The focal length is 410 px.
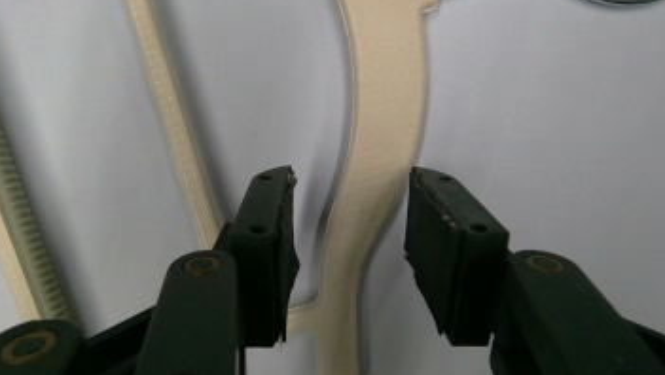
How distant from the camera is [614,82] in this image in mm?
111

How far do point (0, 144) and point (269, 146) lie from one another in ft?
0.251

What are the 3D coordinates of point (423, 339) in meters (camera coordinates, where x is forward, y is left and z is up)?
(0.118, -0.026, -0.044)

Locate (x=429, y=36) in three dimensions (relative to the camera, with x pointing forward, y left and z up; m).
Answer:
(0.106, -0.025, 0.038)

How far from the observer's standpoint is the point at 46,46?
0.367 feet

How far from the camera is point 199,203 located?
115mm

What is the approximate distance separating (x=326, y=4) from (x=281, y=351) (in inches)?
3.82

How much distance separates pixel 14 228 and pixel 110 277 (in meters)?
0.030

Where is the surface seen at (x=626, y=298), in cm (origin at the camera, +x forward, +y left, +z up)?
(11.7, -8.4, -3.2)

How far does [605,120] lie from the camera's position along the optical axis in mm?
112

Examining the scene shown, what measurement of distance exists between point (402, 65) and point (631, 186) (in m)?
0.073

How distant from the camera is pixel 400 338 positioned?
118mm

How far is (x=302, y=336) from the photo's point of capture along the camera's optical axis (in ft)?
0.365

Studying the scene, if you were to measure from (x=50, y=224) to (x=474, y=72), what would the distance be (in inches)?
4.99

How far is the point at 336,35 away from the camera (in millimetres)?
111

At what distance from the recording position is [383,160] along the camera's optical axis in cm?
10.2

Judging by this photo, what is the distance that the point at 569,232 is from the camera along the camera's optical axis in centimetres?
11.5

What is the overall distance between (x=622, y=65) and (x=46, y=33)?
15.5 centimetres
